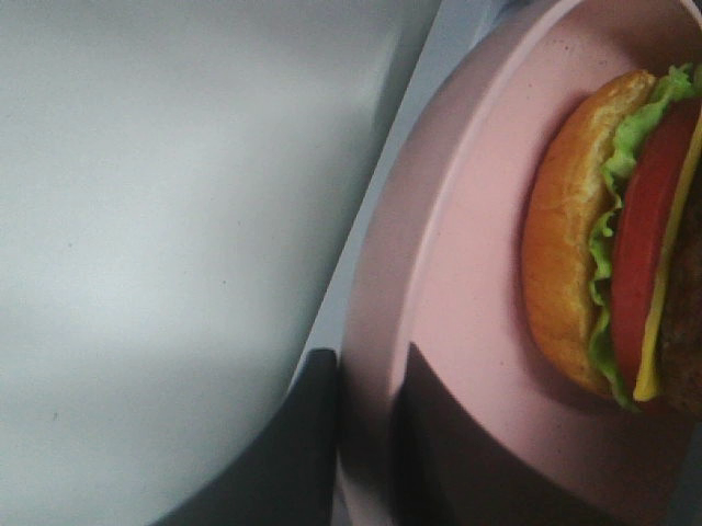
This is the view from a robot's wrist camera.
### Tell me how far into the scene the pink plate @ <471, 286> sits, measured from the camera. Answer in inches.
Approximately 6.0 in

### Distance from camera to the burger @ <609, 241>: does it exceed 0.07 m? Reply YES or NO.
YES

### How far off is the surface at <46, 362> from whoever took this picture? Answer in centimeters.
Approximately 17.5 cm

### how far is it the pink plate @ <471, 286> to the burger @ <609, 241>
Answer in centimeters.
Approximately 4.0 cm

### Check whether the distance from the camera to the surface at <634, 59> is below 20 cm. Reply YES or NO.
YES

